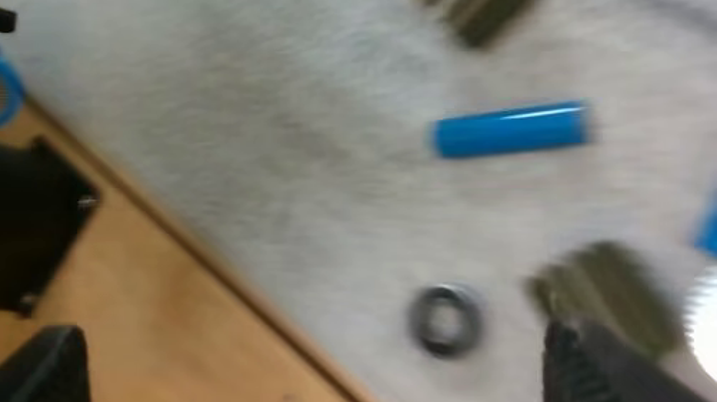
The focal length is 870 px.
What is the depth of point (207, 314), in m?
0.452
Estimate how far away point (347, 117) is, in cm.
43.7
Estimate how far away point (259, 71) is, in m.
0.479
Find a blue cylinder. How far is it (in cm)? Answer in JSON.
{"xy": [553, 126], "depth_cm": 36.2}
